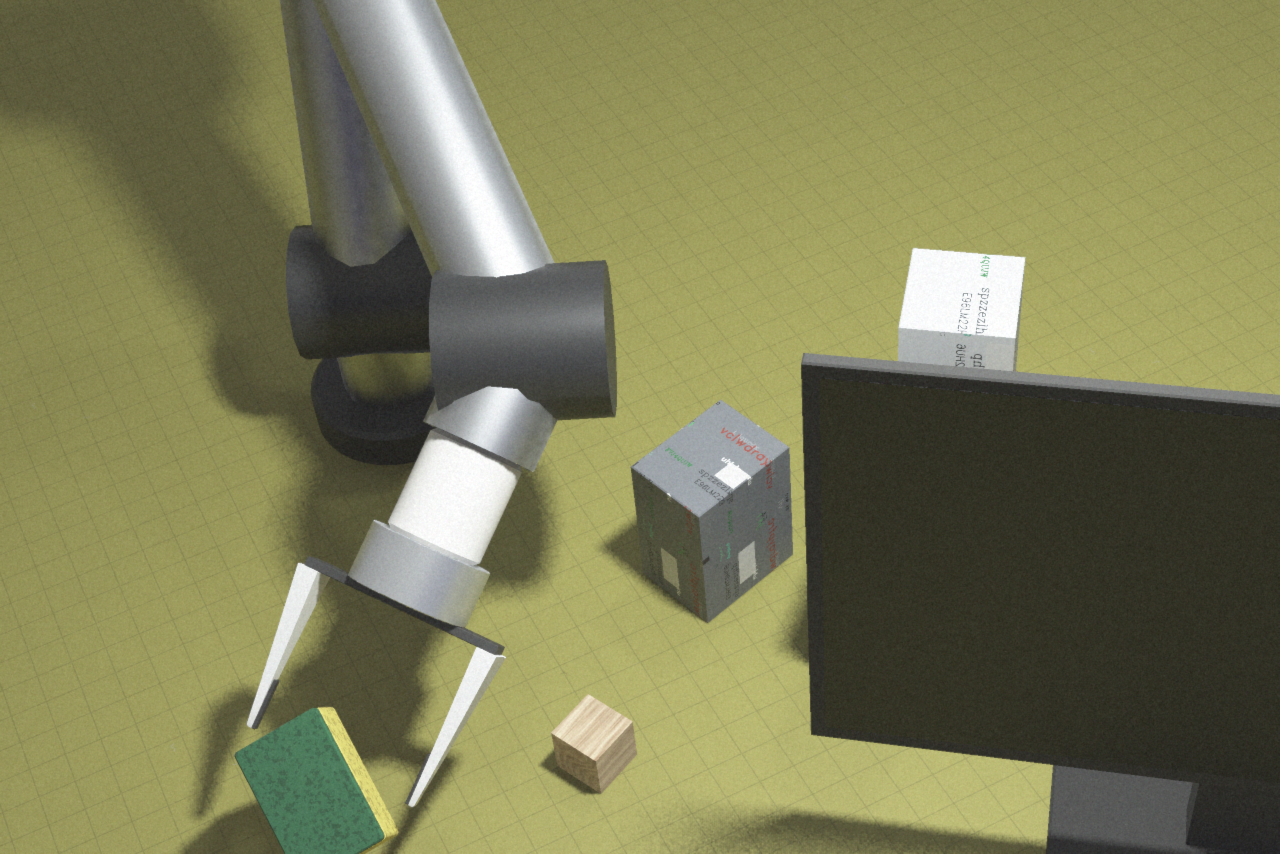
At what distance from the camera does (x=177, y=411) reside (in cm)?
158.2

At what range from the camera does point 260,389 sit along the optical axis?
1.591 m

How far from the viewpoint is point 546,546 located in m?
1.459

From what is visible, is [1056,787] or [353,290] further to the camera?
[353,290]

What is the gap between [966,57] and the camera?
1.812 m

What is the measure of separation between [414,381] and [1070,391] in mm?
650

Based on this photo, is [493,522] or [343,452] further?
[343,452]

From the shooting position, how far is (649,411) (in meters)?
1.543

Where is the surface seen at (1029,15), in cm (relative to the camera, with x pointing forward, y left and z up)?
(184.8, -35.3, 37.3)

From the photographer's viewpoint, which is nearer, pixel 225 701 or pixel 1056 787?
pixel 1056 787

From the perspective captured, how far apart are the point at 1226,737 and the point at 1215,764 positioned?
0.090 ft

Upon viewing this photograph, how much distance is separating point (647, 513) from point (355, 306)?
256 mm

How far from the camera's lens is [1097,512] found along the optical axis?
3.371 ft

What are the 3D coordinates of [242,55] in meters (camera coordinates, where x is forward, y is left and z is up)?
(1.899, 0.370, 0.346)

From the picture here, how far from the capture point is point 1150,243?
1.628 meters

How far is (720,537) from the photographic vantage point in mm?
1351

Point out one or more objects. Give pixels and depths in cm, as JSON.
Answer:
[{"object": "sponge", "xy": [316, 787], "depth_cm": 122.1}]

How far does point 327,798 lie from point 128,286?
2.048ft
